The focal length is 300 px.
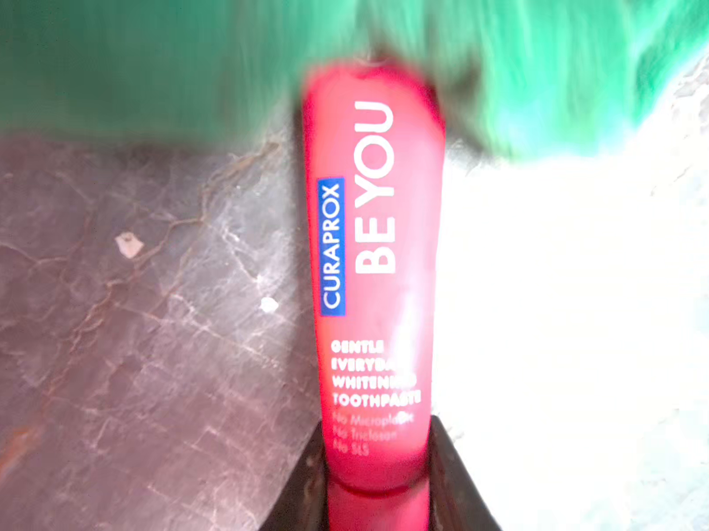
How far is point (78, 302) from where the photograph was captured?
9.7 cm

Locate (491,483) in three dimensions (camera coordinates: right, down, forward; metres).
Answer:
(0.048, 0.071, 0.101)

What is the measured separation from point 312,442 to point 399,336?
3.8 centimetres

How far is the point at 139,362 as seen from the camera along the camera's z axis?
9.9cm

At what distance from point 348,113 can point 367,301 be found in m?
0.043

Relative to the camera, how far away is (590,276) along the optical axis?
93 millimetres

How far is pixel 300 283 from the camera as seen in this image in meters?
0.095

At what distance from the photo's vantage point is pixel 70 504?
0.104 m

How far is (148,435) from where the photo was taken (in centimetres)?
10.1

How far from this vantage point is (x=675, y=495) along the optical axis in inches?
3.97

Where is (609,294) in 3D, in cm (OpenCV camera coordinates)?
(8.6, 0.9, 9.3)

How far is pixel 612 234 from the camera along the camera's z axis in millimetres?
91

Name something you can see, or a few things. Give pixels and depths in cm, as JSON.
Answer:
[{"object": "toothpaste tube", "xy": [373, 276], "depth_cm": 7.2}]

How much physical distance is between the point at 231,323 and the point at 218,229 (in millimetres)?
27

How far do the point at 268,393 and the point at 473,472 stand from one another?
0.245ft
